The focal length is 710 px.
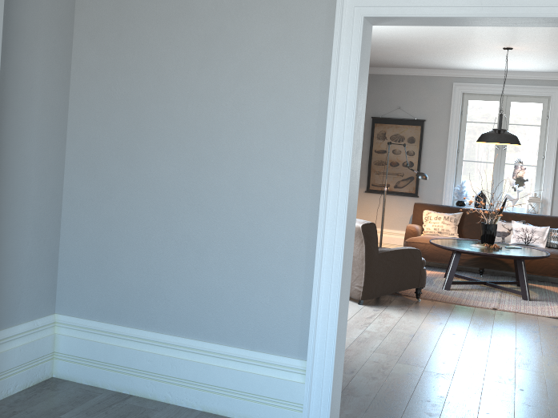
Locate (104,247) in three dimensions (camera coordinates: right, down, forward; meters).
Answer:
(-0.98, 0.22, 3.95)

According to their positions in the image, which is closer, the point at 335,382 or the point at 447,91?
the point at 335,382

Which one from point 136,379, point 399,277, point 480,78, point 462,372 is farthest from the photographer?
point 480,78

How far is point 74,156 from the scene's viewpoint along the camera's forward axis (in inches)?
157

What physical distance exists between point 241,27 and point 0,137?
4.40ft

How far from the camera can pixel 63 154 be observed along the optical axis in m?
3.99

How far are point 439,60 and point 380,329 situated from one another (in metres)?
4.72

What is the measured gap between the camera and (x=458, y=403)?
428 cm

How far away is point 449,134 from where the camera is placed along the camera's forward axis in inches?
406

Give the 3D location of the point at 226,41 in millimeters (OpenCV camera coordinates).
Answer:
(-275, -873, 3657)

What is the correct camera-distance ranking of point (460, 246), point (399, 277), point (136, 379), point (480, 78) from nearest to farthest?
point (136, 379)
point (399, 277)
point (460, 246)
point (480, 78)

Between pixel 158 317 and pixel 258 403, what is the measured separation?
72 cm

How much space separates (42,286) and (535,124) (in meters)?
7.98

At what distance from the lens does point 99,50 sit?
3898mm

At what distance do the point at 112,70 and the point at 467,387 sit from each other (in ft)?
9.60

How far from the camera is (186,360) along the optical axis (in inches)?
149

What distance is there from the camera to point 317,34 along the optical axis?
3.50m

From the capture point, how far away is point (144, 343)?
12.7 ft

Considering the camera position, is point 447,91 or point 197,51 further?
point 447,91

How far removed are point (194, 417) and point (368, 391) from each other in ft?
3.89

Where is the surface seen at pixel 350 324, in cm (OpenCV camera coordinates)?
(59, 96, 599)

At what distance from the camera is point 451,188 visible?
10378 mm

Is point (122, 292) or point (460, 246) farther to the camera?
point (460, 246)
